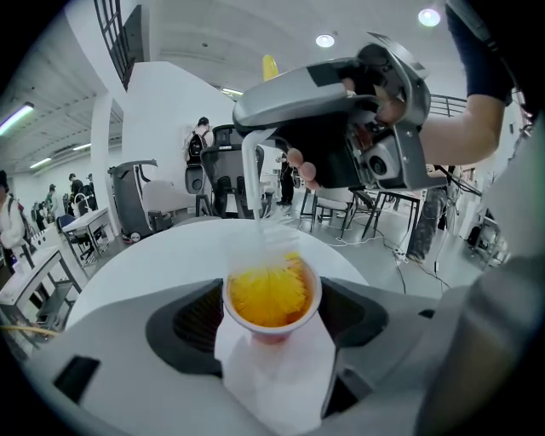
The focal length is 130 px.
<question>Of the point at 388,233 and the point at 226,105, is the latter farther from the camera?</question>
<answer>yes</answer>
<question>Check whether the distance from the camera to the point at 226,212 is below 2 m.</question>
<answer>yes</answer>
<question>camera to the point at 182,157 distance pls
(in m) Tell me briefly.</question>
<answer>Somewhere near 2.31 m.</answer>
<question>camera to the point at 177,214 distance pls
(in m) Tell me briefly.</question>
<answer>2.23 m from the camera.</answer>
